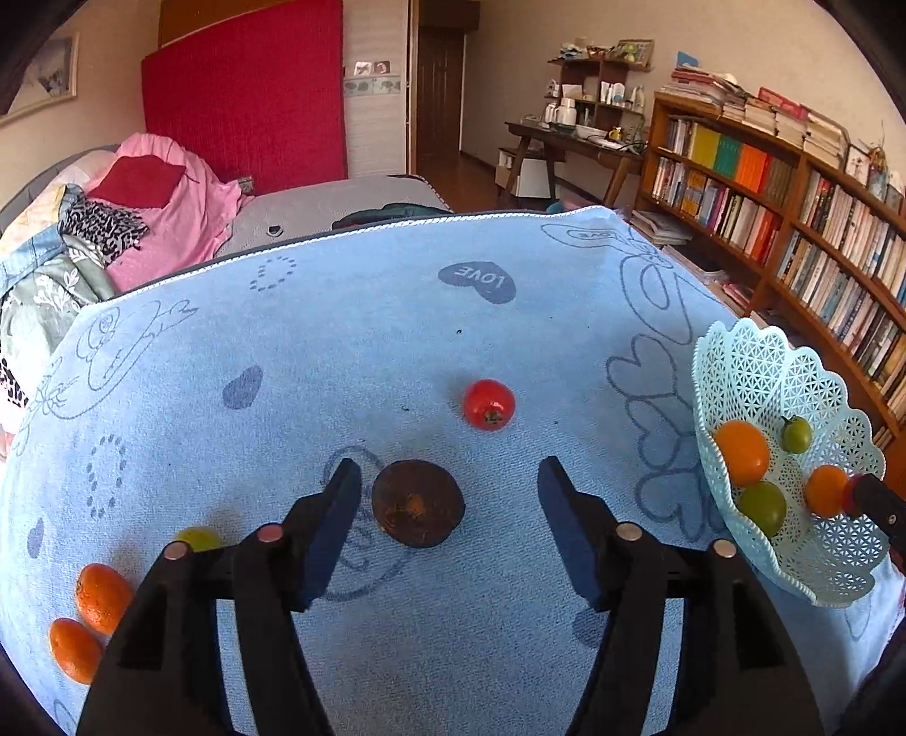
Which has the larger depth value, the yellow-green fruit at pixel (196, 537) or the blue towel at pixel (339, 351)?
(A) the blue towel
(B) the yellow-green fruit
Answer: A
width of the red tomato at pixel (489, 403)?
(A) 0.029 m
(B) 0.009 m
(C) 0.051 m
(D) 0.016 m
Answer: A
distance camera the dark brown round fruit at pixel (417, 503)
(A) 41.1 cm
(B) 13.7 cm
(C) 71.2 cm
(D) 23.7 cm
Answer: B
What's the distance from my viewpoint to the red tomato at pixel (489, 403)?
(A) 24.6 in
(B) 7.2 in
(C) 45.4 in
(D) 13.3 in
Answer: B
